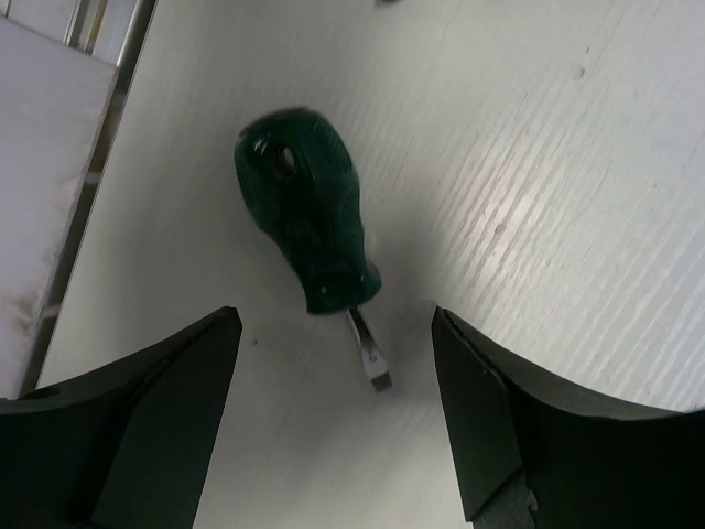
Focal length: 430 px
(1) How far is it from the fingertips to the stubby green-handled screwdriver? Round it. Say it as you would aloud.
Solution: Six centimetres
